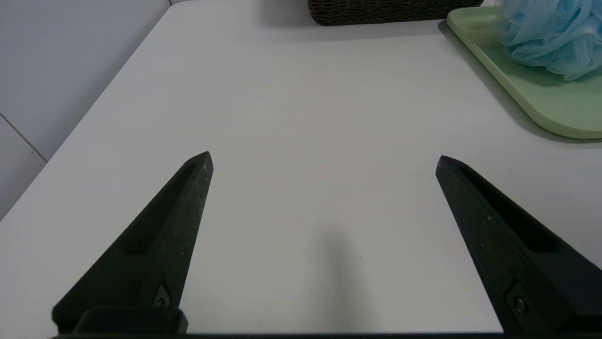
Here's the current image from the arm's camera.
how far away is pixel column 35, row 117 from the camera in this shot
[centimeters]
Depth: 26.7 centimeters.
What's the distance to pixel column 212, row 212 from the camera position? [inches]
Roughly 8.5 inches from the viewpoint.
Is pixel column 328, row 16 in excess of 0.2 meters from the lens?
yes
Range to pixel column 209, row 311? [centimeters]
It's 16.9 centimeters away.
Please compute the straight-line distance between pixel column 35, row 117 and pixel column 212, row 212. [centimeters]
Somewhere around 19.6 centimeters.
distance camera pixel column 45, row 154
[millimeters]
Estimated at 275 millimeters.
